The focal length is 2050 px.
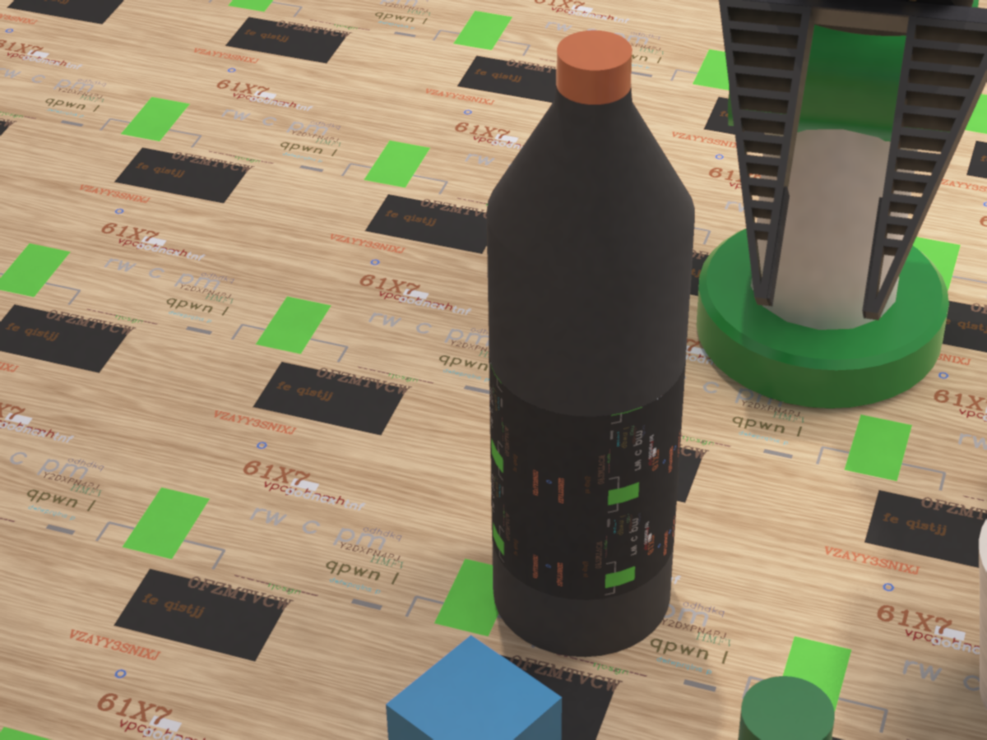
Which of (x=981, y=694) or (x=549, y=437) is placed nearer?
(x=549, y=437)

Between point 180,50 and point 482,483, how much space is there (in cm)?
47.8

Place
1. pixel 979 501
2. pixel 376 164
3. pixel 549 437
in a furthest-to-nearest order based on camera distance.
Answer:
pixel 376 164 → pixel 979 501 → pixel 549 437

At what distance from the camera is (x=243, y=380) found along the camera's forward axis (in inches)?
44.86

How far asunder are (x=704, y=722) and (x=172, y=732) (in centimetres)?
24.7

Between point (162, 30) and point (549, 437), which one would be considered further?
point (162, 30)

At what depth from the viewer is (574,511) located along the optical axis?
919 mm

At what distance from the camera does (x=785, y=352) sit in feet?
3.603

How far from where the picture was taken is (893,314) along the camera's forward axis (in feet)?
3.679

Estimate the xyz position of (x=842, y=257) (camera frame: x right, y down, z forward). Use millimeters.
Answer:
(184, -59, 1081)

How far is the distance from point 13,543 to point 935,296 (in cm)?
51.3

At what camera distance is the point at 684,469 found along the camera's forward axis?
42.56 inches

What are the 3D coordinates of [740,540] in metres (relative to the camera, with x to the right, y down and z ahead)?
(0.125, 0.087, 1.040)

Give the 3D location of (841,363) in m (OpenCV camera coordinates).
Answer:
(0.185, -0.003, 1.093)

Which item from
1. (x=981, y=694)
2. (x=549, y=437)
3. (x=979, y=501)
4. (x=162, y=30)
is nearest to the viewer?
(x=549, y=437)

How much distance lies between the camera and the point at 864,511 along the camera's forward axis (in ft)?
3.462

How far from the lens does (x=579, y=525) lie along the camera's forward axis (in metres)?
0.925

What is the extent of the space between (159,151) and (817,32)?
49.0cm

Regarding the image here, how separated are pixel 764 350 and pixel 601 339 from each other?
26.8 centimetres

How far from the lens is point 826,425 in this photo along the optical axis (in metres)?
1.106

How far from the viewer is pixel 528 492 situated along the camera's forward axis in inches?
36.37

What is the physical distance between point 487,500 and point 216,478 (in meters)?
0.144
